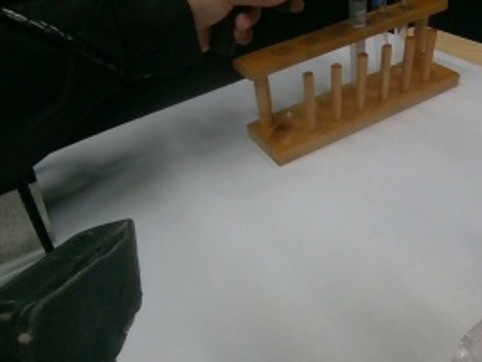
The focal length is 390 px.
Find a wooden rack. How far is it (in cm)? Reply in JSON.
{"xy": [290, 132], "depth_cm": 39.0}
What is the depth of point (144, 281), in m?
0.291
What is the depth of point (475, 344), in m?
0.160
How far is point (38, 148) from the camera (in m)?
0.300
